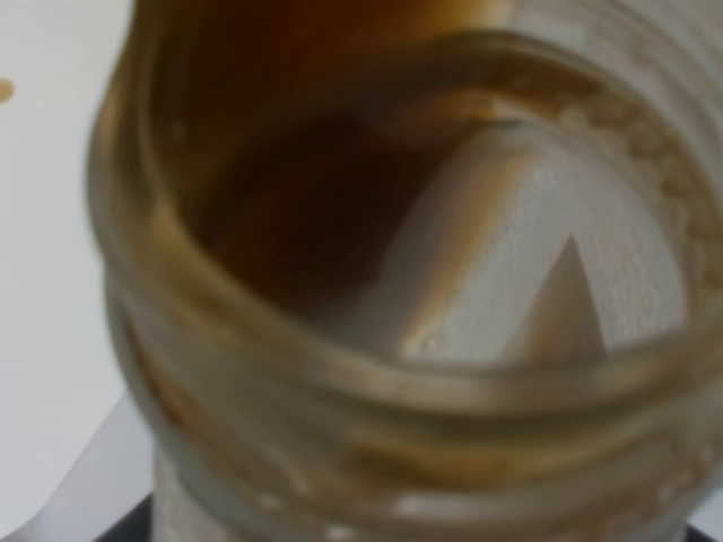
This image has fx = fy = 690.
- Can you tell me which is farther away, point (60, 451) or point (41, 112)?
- point (60, 451)
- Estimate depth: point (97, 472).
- ~38.6 cm
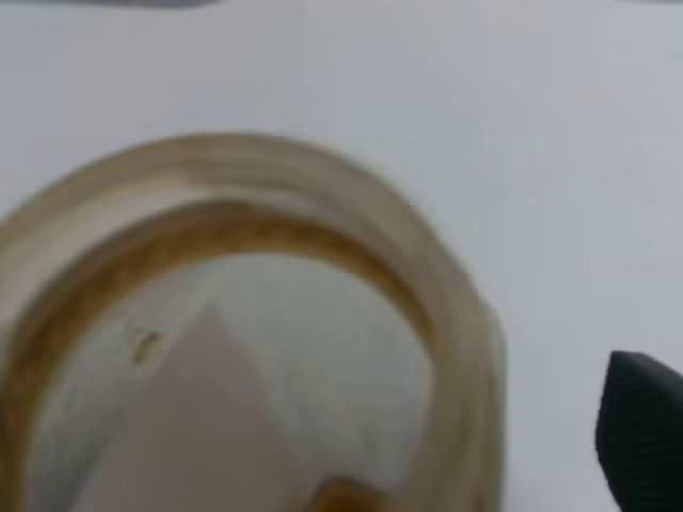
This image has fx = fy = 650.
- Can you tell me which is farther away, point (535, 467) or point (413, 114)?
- point (413, 114)
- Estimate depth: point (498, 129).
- ~24.8 cm
